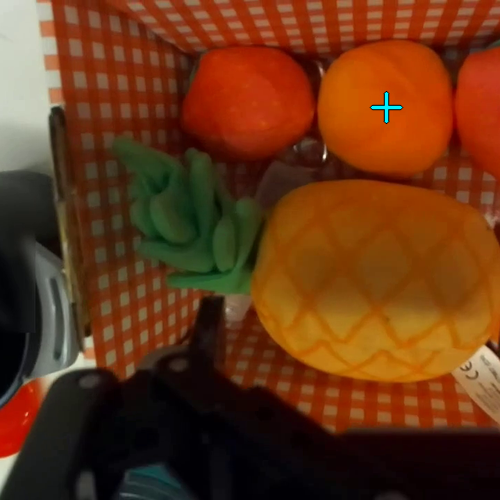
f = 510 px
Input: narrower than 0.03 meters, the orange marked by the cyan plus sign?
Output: no
